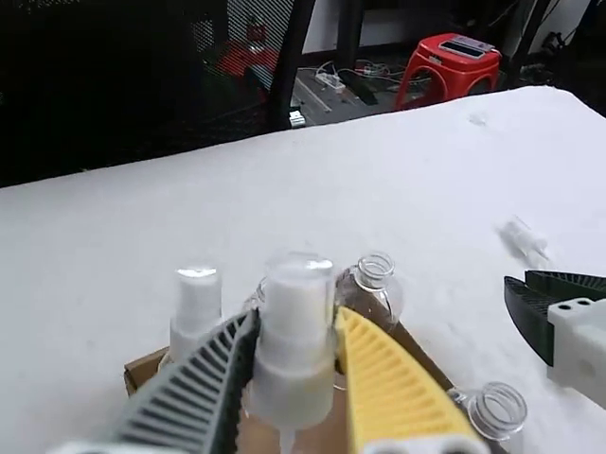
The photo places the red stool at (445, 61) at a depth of 150.3 cm.
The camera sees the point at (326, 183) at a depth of 44.9 cm.
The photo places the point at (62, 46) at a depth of 46.2 cm.
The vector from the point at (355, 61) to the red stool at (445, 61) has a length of 64.8 cm.
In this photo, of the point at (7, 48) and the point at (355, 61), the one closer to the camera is the point at (7, 48).
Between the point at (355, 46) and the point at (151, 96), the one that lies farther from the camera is the point at (355, 46).
